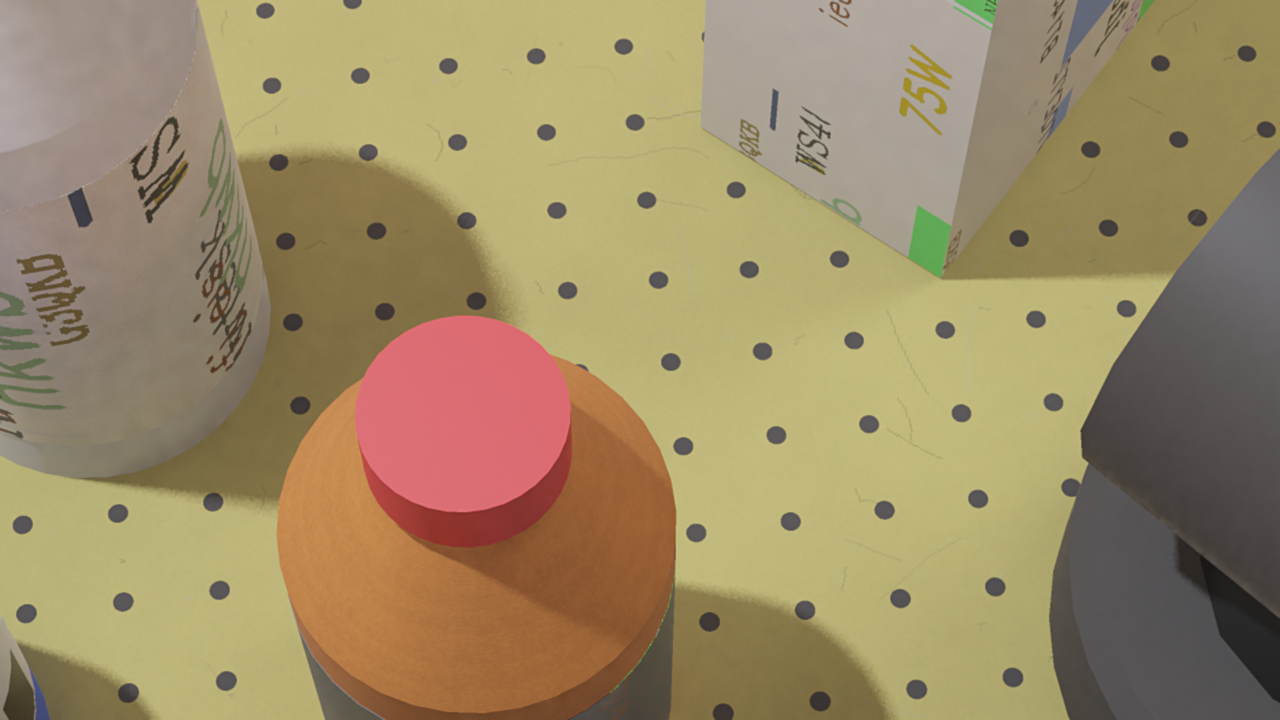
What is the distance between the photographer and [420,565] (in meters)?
0.420

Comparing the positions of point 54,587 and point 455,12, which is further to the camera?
point 455,12

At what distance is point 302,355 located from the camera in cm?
55.9

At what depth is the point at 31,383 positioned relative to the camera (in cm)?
51.0

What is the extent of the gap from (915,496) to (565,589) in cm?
13.5

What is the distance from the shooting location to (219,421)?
1.809ft

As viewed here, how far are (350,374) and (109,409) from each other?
0.053 metres

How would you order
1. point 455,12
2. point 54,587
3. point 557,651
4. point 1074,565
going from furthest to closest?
1. point 455,12
2. point 54,587
3. point 1074,565
4. point 557,651

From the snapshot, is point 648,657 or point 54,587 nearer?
point 648,657

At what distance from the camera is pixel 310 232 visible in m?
0.570

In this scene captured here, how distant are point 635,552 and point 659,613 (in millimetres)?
15

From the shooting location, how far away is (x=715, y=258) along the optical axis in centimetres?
56.8

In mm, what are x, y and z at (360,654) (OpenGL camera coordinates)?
(-41, -43, -433)

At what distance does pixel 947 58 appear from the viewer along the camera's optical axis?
0.500 meters

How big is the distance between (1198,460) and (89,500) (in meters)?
0.216

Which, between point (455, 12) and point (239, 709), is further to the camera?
point (455, 12)

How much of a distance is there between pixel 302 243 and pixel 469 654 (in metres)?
0.162

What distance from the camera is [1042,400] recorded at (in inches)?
21.85

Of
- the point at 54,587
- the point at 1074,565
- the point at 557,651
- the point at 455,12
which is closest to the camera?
the point at 557,651

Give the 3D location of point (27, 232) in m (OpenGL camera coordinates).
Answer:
(-0.096, 0.020, -0.461)

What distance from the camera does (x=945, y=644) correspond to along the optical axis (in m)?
0.534

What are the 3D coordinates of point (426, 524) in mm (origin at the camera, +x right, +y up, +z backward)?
(-30, -23, -409)

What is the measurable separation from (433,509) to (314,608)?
42 mm
